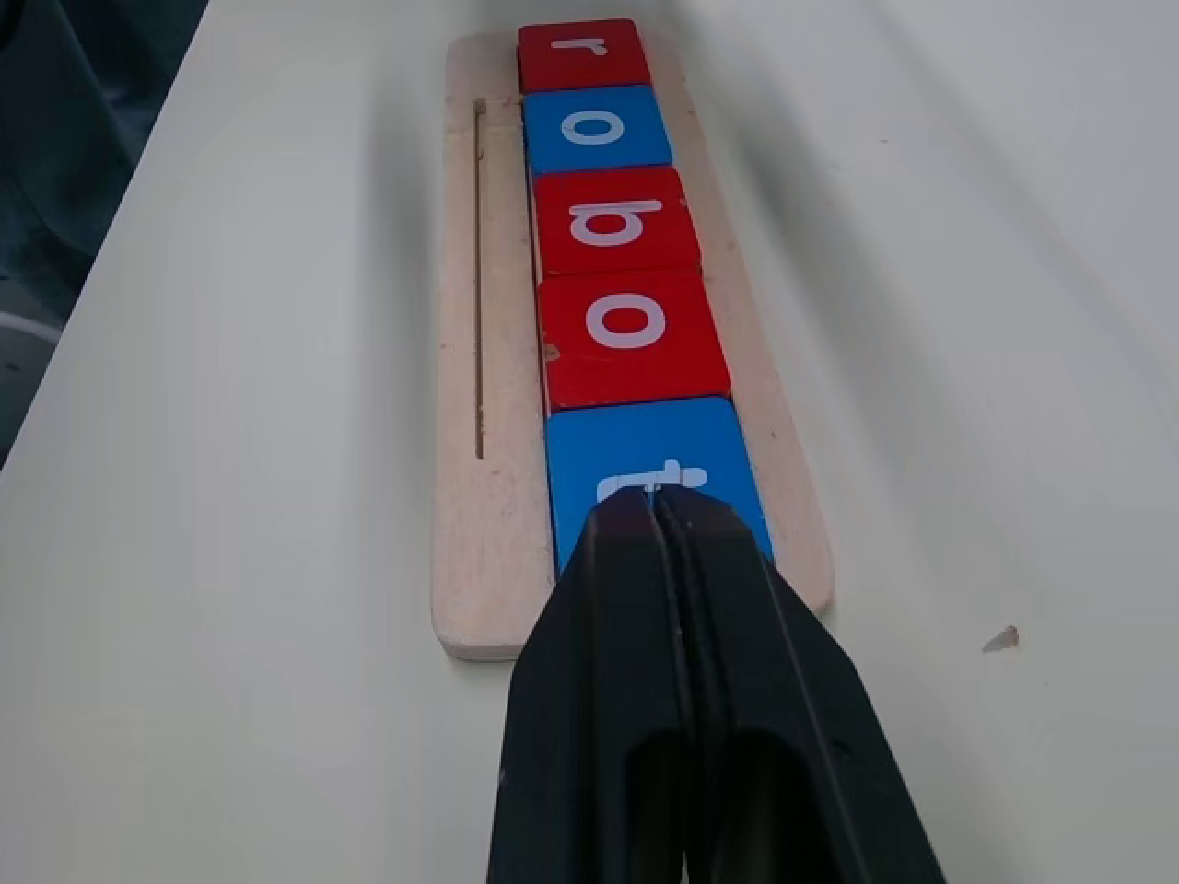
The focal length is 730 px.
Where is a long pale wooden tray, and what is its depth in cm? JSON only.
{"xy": [492, 525], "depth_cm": 12.1}
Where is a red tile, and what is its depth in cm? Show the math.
Position in the image: (629, 336)
Opposite edges: (546, 345), (713, 329)
Apparent size = sqrt((713 - 546)^2 + (345 - 329)^2) = 168 px
True size: about 3.0 cm
Distance = focal length * true size / apparent size = 730 * 3.0 / 168 = 13.0 cm
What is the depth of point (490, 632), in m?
0.11
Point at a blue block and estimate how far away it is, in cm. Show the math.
Position in the image: (579, 129)
Opposite edges: (525, 134), (663, 124)
Apparent size = sqrt((663 - 525)^2 + (134 - 124)^2) = 138 px
True size: about 3.1 cm
Distance = focal length * true size / apparent size = 730 * 3.1 / 138 = 16.4 cm
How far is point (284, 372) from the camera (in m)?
0.15
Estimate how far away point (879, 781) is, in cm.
5.9
